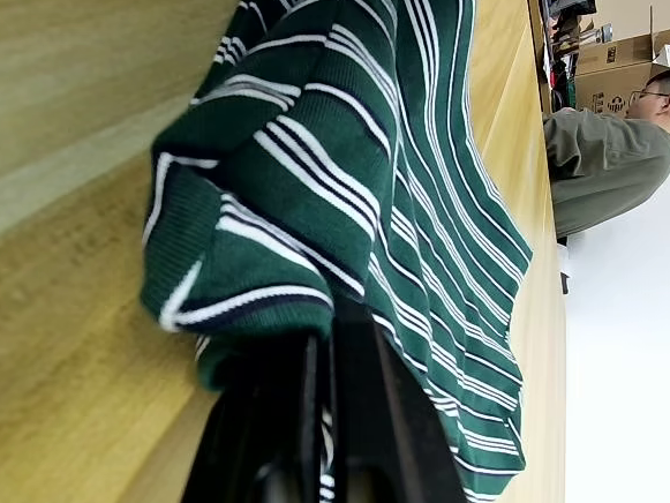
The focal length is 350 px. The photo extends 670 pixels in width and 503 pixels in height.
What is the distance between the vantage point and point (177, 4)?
9.8cm

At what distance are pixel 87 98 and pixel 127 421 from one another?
0.235 ft

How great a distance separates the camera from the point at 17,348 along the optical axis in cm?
6.2

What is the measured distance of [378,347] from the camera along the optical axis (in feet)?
0.22

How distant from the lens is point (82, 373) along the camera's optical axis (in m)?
0.07

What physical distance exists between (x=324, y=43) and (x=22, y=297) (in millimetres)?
97

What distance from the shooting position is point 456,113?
219 mm

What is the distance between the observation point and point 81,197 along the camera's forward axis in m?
0.07

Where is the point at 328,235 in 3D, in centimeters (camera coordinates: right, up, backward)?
(-0.2, 0.4, -9.1)

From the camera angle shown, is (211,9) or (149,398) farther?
(211,9)

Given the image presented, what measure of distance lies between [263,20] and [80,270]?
0.304ft

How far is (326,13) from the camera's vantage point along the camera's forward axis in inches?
4.30

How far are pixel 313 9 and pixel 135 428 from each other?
0.403 ft

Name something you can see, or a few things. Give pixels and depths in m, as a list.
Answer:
- T-shirt [384,147]: 0.108 m

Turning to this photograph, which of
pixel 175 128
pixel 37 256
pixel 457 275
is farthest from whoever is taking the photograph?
pixel 457 275

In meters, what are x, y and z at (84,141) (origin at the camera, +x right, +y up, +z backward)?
(-0.054, 0.024, -0.075)

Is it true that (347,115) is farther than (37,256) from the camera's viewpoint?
Yes

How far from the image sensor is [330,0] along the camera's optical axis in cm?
11.1
